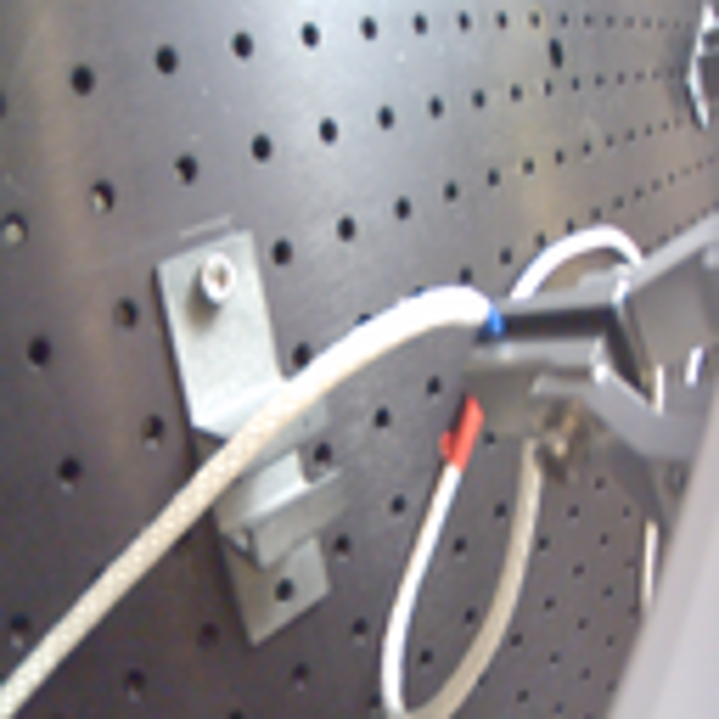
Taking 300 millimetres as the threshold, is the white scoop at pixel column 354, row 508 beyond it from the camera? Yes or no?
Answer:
This image doesn't seem to have a white scoop in it.
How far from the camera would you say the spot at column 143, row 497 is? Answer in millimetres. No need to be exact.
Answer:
150 millimetres.
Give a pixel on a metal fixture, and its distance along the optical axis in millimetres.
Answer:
column 238, row 362, 162 millimetres
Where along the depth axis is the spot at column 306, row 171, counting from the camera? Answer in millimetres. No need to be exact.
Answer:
178 millimetres.
